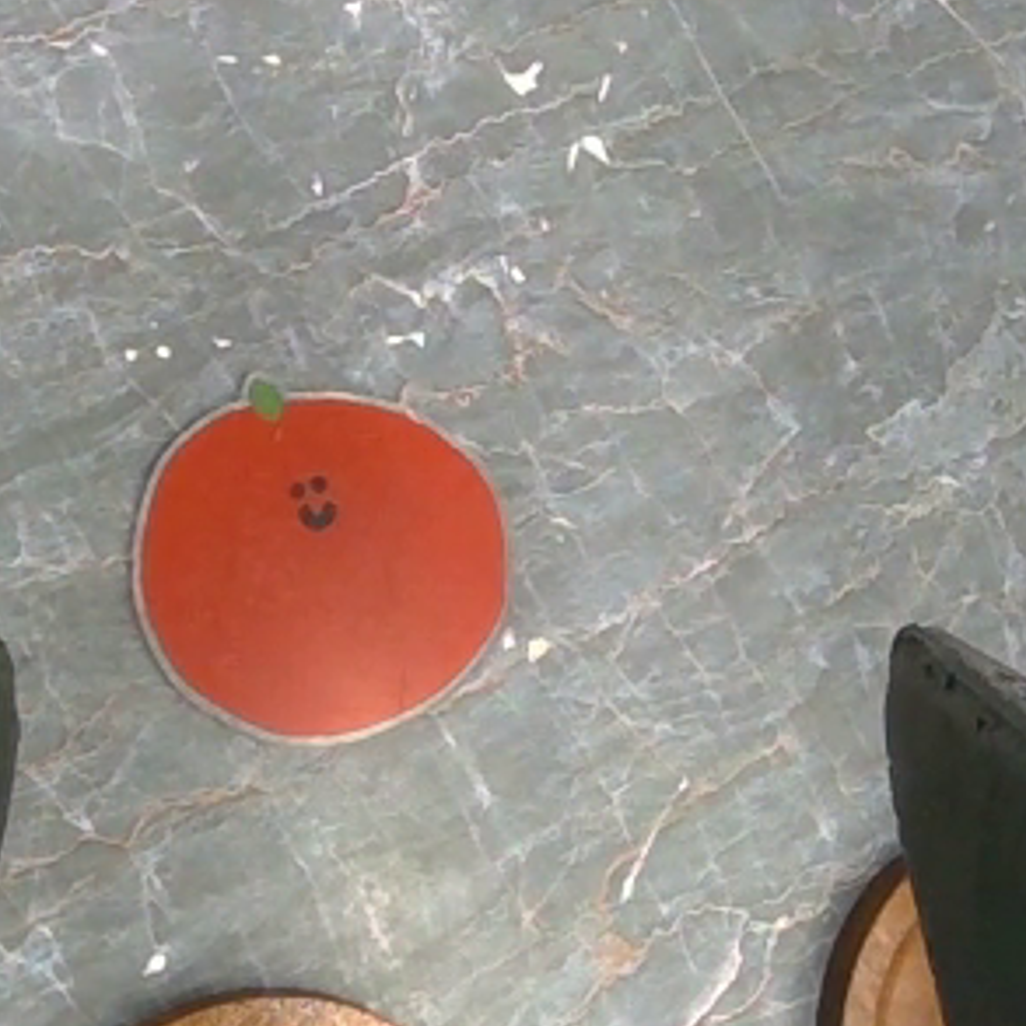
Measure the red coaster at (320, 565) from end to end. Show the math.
Real size ≈ 8.6 cm
Edges: (134, 569), (505, 569)
Size in the image = 505 − 134 = 371 px
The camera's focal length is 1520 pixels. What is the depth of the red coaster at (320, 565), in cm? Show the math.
Depth = focal length × real size ÷ size in the image = 1520 × 8.6 ÷ 371 = 35.2 cm
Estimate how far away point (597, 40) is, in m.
0.393
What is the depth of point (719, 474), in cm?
38.4
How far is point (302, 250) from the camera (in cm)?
35.6
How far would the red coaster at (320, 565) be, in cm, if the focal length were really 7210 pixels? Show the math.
Depth = focal length × real size ÷ size in the image = 7210 × 8.6 ÷ 371 = 167.1 cm
